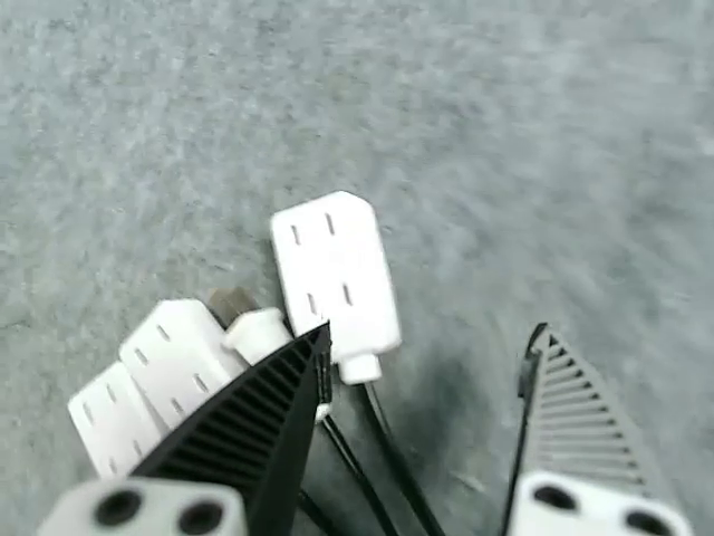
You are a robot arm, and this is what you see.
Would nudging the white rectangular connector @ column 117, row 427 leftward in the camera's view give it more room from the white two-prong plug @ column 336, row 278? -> Yes
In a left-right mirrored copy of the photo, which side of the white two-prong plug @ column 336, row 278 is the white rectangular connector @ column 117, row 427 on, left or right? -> Right
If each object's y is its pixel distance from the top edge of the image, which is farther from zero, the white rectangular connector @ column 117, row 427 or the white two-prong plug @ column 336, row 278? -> The white rectangular connector
